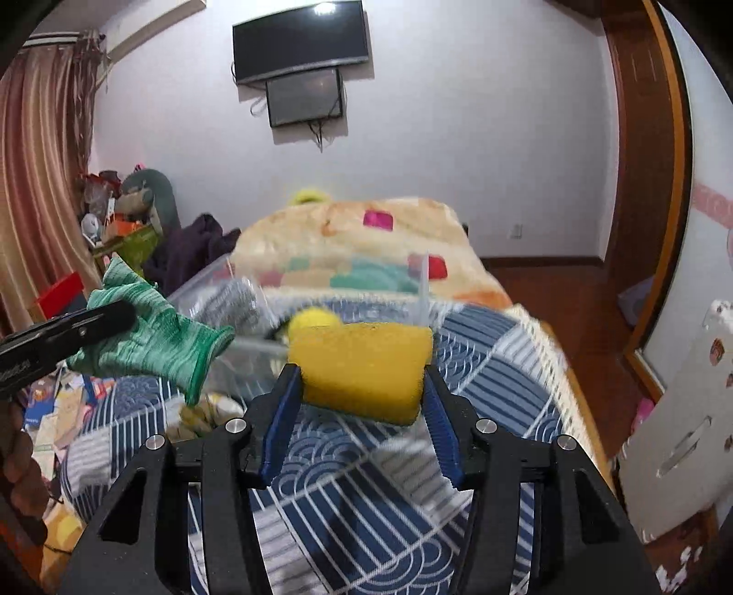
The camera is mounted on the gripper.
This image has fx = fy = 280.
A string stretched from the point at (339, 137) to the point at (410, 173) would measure 1.4 ft.
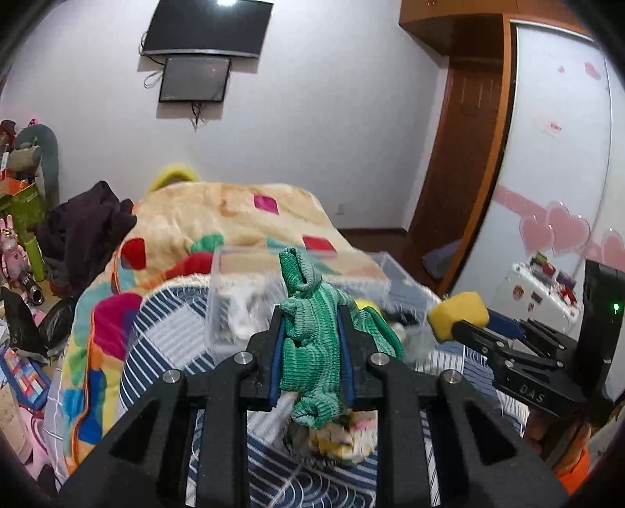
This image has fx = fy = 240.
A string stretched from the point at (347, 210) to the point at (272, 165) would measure 2.6 ft.
